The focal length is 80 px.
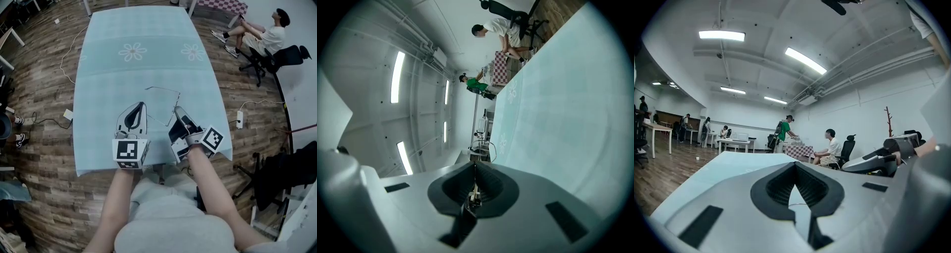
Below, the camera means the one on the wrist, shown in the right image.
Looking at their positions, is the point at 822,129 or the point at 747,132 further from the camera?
the point at 747,132

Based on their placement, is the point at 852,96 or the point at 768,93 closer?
the point at 852,96

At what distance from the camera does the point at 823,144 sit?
3.01 metres

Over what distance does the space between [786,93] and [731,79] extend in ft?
9.45

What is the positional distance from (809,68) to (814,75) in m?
0.42

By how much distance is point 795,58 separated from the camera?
150.7 cm

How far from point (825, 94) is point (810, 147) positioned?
2206mm

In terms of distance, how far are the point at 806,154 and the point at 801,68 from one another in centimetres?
315.7

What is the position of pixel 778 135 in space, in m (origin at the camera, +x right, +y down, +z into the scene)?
(-0.401, 0.266, 2.261)

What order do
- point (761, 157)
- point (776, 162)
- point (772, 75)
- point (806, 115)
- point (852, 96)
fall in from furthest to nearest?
point (806, 115) → point (772, 75) → point (852, 96) → point (761, 157) → point (776, 162)

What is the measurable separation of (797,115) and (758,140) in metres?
2.85

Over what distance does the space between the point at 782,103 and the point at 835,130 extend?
3447 millimetres

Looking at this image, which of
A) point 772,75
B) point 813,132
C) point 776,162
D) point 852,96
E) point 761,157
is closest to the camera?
point 776,162

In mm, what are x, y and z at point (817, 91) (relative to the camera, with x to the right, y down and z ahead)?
(1072, -1516, 3082)

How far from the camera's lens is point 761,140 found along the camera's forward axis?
4.25 metres

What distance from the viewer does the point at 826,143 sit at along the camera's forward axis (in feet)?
9.51

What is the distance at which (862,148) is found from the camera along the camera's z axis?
5.712ft

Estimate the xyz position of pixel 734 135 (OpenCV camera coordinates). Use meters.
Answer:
(-1.593, 0.251, 1.815)

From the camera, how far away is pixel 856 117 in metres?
2.04

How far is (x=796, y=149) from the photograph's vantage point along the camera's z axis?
2284mm

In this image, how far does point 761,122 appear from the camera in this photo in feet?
14.04

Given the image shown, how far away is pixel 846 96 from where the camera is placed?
239.2cm

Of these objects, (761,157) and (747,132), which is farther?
(747,132)
